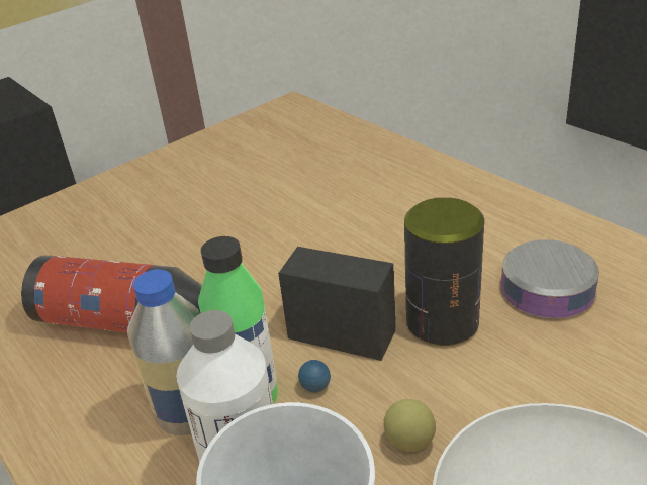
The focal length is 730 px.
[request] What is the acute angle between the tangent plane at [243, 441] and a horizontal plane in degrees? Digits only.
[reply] 87
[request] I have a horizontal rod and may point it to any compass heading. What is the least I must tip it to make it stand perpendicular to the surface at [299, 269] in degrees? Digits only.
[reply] 90
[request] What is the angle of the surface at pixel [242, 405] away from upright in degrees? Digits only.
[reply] 0
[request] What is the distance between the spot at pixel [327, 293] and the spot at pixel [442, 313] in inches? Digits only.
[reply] 4.0
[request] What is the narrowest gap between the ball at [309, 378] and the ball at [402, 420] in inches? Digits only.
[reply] 2.5
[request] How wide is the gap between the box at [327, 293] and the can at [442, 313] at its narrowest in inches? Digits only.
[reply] 0.4
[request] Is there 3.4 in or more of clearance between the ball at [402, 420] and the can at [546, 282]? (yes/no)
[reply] Yes.
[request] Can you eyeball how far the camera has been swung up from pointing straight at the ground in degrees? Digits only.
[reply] 55
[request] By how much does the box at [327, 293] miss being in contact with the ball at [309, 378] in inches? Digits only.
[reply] 1.3
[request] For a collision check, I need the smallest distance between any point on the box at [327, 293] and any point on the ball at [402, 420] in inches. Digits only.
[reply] 2.8
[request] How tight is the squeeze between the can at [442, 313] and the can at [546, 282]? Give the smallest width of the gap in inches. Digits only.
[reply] 1.4
